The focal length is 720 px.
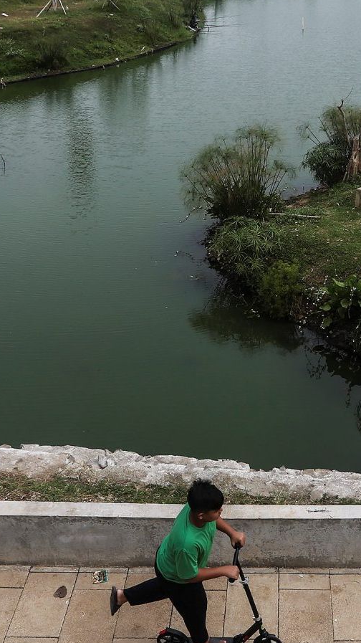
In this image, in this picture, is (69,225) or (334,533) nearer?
(334,533)

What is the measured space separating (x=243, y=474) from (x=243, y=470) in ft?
1.15

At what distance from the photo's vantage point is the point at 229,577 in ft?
13.6

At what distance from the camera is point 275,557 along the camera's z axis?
4.85 m

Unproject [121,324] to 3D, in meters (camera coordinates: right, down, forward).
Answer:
(-0.97, 0.04, 11.99)

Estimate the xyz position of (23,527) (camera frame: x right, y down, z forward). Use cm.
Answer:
(-102, 134, 488)

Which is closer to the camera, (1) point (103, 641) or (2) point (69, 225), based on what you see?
(1) point (103, 641)

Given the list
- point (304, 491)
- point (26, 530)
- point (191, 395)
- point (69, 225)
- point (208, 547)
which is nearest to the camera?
point (208, 547)

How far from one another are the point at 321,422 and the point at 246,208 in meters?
5.23

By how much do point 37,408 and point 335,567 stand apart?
20.5ft

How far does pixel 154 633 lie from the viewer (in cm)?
455

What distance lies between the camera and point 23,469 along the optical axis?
6.85 meters

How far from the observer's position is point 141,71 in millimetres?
28736

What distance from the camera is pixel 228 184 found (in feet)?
44.1

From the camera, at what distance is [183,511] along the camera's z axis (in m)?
4.16

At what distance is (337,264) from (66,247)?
19.4 feet

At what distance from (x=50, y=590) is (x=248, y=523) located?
1.36 m

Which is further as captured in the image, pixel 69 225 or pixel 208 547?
pixel 69 225

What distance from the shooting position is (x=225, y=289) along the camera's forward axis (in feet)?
41.6

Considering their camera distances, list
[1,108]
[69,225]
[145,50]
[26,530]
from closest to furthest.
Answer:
[26,530] → [69,225] → [1,108] → [145,50]

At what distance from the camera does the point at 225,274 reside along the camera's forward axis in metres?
13.0

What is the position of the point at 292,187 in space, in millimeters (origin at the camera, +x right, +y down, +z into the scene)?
(2569, -3067, 16240)

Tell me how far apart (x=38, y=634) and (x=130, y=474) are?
2135 millimetres
